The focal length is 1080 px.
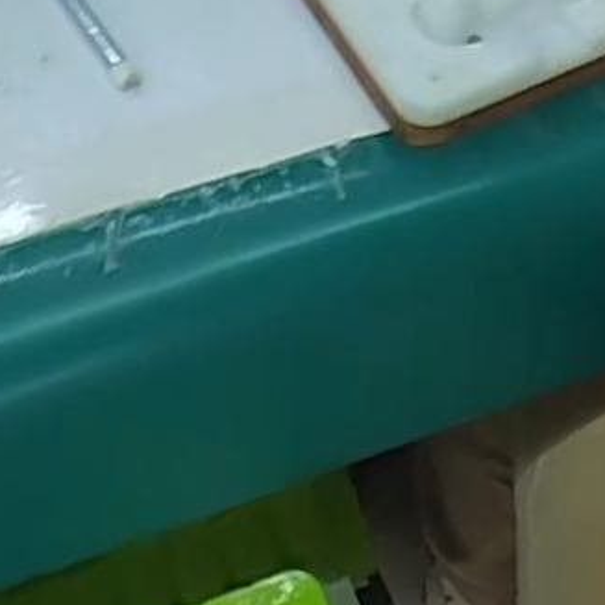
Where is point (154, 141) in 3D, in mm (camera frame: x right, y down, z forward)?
(-42, -46, 307)

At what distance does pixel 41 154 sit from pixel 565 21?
15.4 centimetres

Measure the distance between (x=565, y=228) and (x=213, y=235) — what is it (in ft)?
0.36

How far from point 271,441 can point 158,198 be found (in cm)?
8.7

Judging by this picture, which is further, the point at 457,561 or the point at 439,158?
the point at 457,561

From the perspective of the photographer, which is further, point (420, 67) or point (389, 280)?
point (389, 280)

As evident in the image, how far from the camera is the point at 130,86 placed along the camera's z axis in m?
0.32

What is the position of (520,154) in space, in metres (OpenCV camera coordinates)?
(0.063, -0.043, 0.308)

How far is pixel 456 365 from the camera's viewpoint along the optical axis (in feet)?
1.14

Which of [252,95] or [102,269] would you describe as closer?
[102,269]

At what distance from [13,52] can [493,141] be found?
146 mm

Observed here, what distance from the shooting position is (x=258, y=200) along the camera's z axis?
0.30 meters

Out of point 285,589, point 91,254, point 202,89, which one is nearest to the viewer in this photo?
point 91,254

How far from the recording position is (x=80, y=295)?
291mm

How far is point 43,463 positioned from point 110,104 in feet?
0.35

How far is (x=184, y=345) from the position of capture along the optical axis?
12.18 inches

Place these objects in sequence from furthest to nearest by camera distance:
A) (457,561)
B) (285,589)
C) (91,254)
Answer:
(457,561) > (285,589) > (91,254)

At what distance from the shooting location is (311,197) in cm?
30.1

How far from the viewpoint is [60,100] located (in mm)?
314

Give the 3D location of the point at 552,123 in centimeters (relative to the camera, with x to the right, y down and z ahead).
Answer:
(7.2, -5.2, 30.6)

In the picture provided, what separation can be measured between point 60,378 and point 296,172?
87 millimetres

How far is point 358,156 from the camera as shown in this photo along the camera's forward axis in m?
0.30

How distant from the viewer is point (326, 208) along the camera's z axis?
30.1cm
